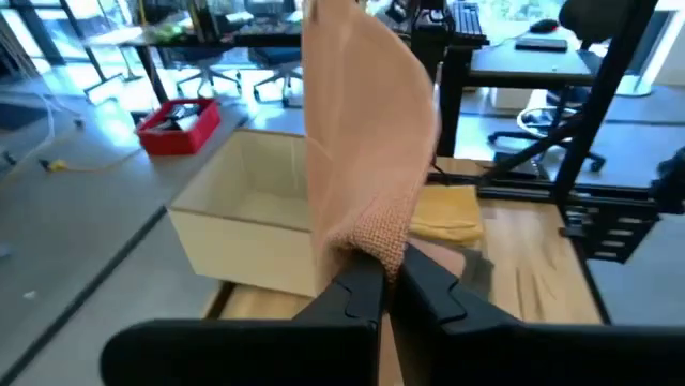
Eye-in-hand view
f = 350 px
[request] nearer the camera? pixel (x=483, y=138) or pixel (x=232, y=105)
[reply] pixel (x=483, y=138)
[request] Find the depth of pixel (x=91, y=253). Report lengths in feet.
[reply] ~6.1 ft
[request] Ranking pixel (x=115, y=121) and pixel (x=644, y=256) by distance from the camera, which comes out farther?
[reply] pixel (x=115, y=121)
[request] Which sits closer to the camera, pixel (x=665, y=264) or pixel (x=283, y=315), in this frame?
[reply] pixel (x=283, y=315)
